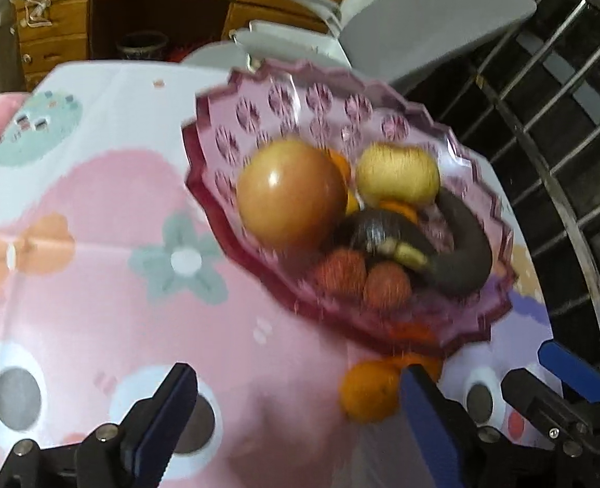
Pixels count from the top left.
<question>Given the apple @ (290, 193) and the pear @ (397, 174), return the one farther from the camera.</question>
<answer>the pear</answer>
<question>Give me the depth of the pink plastic fruit bowl @ (296, 105).</question>
<answer>27.5 cm</answer>
<question>Now determine: the point at (457, 227) or the blackened banana @ (462, 256), which is farther from the camera?</question>
<answer>the point at (457, 227)</answer>
<question>What distance separates the point at (425, 129) from the camera?</question>
<answer>30.2 cm</answer>
<question>Is the point at (137, 275) further away from the camera than the point at (465, 219)?</question>
<answer>no</answer>
<question>Please tell me the depth of the point at (105, 195) as seen from the camera.</question>
<answer>21.1 cm</answer>
<question>distance from camera to the point at (119, 149)?</question>
<answer>23.6 cm</answer>
<question>At what distance from the camera does the point at (124, 195) appear?</question>
<answer>21.6 cm</answer>
